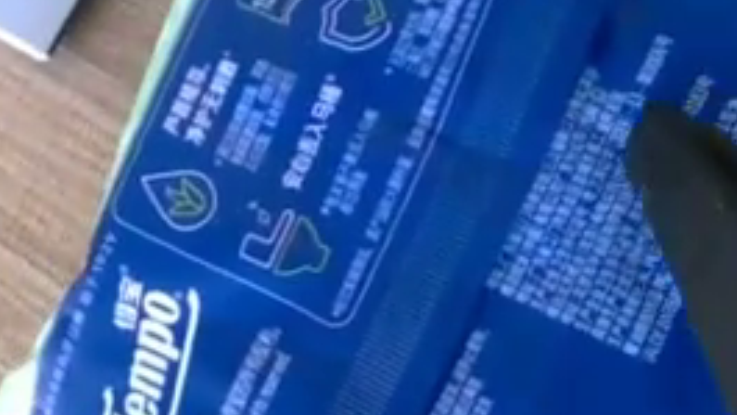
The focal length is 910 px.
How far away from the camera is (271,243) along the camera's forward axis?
0.138 m

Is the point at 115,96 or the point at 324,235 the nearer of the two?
the point at 324,235

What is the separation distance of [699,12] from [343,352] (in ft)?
0.216

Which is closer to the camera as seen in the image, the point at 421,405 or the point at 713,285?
the point at 713,285

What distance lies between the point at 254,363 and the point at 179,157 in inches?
1.34

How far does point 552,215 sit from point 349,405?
0.039 meters

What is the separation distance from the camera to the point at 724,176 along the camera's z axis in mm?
110

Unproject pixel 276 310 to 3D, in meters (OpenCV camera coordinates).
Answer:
(-0.014, 0.015, 0.137)

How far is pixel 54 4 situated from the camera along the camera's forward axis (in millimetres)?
199

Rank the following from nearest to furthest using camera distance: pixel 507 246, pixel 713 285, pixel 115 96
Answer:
pixel 713 285 → pixel 507 246 → pixel 115 96

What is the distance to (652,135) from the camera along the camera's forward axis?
122 mm

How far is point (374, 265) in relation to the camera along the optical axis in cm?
13.5

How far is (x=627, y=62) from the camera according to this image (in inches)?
5.11

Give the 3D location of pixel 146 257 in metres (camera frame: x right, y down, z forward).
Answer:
(-0.035, 0.008, 0.141)

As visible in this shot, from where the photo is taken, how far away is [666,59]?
129mm

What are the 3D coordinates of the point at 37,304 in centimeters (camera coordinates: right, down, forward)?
(-8.0, 2.4, 21.1)

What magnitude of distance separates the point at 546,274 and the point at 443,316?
0.049 ft

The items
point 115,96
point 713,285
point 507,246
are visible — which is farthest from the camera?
point 115,96

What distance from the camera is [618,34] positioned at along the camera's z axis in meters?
0.130

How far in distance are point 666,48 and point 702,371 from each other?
0.042 metres

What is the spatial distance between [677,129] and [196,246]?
0.225ft

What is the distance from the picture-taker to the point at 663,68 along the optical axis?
129 millimetres

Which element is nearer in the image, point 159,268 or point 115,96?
point 159,268
